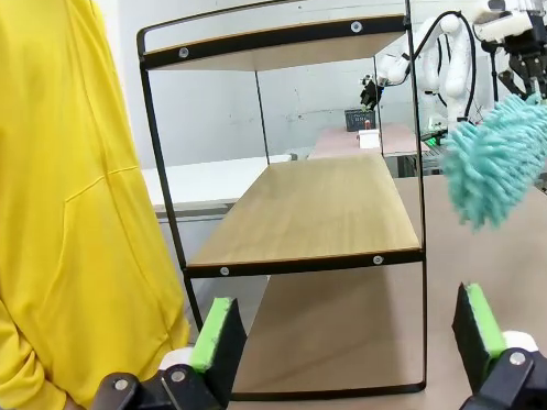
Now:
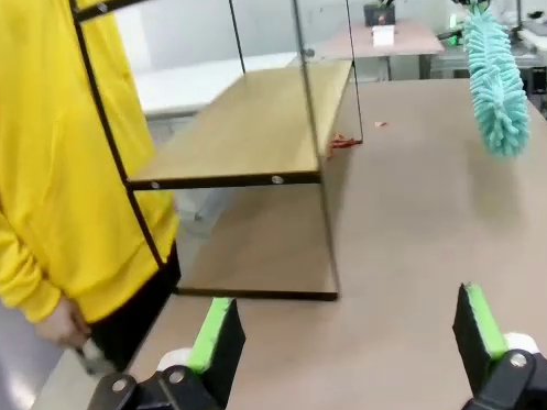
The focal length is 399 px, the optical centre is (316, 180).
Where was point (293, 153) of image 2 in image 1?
[382, 232]
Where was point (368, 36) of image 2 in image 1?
[353, 140]
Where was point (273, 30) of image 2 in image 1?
[251, 136]
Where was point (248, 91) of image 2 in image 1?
[283, 181]
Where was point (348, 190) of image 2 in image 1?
[389, 283]
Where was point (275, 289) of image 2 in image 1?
[345, 387]
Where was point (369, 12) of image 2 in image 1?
[349, 118]
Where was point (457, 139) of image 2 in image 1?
[481, 227]
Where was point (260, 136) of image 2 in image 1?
[330, 220]
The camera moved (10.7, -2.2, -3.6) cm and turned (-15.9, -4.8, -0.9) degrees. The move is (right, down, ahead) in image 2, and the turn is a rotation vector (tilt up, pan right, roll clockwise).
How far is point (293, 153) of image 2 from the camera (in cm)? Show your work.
Same point in image 1: (382, 232)
Lens distortion: small
With the camera's turn undone = (382, 232) rotated by (15.9, 4.8, 0.9) degrees = (417, 122)
Shift in x = 417 - 293 = 124 px
Pixels from centre = 417 - 316 = 101 px
Depth = (focal length · move right - pixels from centre · move ahead) / shift = (399 · 10.7 - 101 · (-3.6)) / 124 = (4269.3 - (-363.6)) / 124 = 4632.9 / 124 = 37.4 cm
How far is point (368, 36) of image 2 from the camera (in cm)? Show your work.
Same point in image 1: (353, 140)
Lens distortion: too large to triangulate
Estimated depth ≈ 210.5 cm
